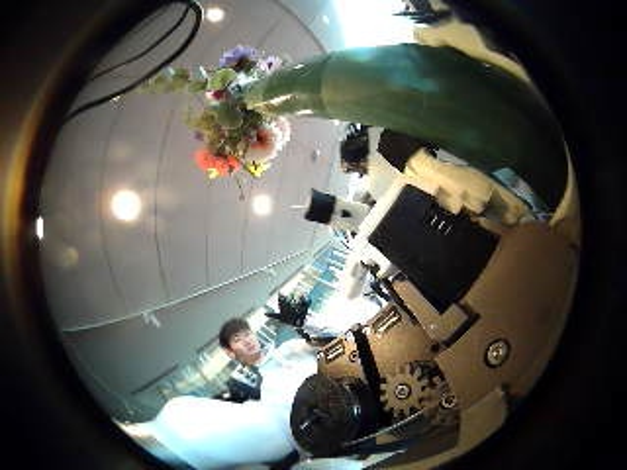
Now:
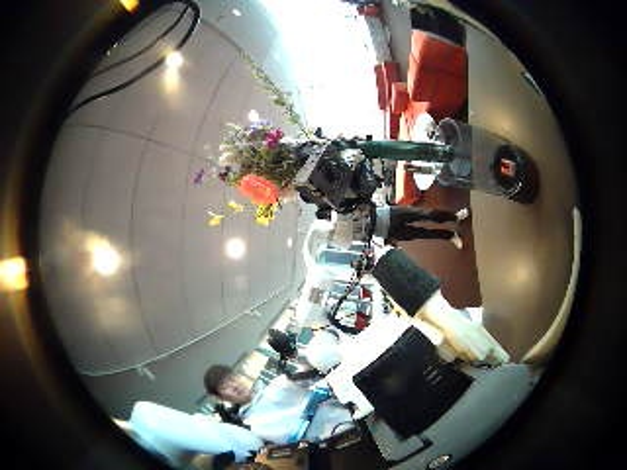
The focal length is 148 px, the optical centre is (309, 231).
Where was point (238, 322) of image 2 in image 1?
[253, 277]
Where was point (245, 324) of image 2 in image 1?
[260, 280]
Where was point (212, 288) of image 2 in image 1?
[234, 241]
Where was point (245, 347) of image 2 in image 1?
[255, 304]
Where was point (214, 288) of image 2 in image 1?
[236, 241]
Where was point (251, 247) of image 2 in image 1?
[277, 206]
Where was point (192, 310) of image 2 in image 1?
[212, 260]
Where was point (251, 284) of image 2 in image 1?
[272, 243]
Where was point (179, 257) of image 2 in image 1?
[205, 207]
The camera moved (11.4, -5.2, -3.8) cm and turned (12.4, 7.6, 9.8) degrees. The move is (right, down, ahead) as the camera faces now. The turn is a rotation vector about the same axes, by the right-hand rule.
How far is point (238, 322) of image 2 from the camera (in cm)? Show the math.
Same point in image 1: (253, 277)
Lens distortion: too large to triangulate
Depth by eye: about 206.9 cm
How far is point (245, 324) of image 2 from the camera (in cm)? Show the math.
Same point in image 1: (260, 280)
Lens distortion: too large to triangulate
Depth by eye: about 223.2 cm
